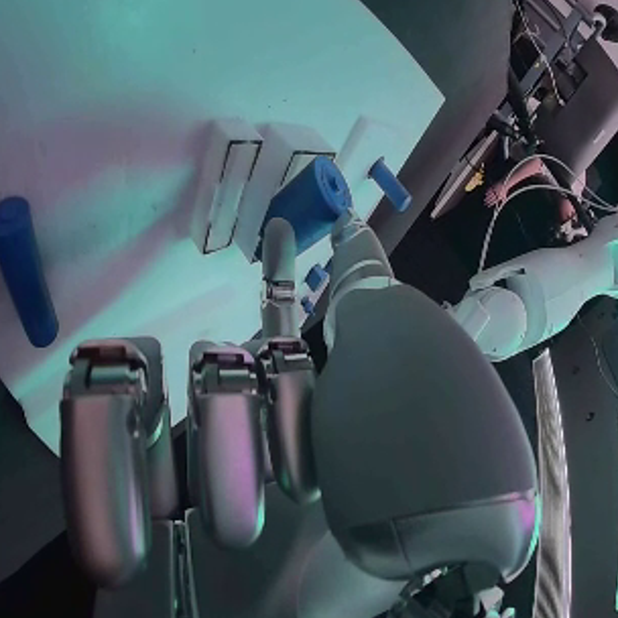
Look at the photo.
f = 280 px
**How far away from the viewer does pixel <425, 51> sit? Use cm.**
17.1

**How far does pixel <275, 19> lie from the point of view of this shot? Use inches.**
3.4

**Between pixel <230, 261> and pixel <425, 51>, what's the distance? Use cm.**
20.4

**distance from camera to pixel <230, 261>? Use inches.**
7.3

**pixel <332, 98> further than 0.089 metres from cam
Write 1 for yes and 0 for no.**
1

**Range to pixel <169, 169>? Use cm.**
10.3

